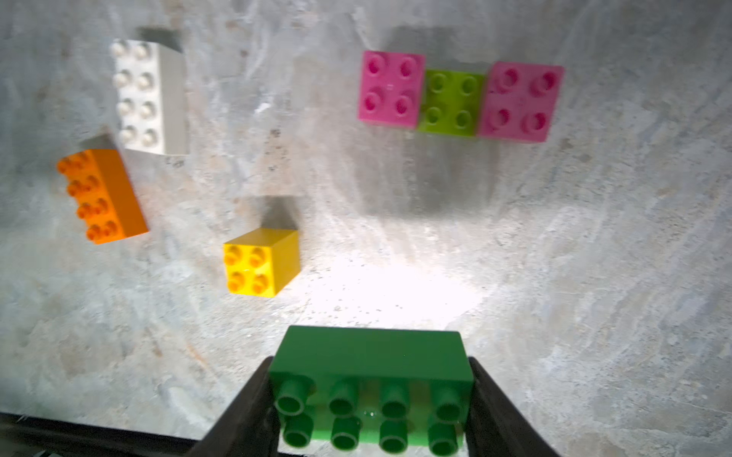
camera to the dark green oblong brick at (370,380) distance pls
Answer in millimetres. Maybe 78 mm.
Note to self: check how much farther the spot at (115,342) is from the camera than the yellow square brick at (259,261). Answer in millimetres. The spot at (115,342) is farther by 83 mm.
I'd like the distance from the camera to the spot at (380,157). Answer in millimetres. Its depth is about 170 mm.
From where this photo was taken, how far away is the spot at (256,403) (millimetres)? Looks like 72 mm.
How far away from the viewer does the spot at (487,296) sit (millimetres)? Roughly 179 mm.
